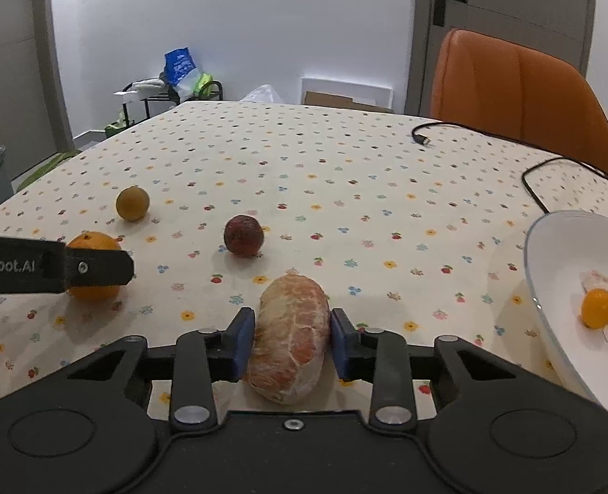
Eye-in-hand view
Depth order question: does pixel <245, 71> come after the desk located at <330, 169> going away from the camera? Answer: Yes.
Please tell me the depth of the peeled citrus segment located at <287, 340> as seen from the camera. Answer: 11.8 centimeters.
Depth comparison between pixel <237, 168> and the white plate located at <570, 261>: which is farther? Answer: Pixel <237, 168>.
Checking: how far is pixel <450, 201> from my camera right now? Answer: 27.6 centimeters.
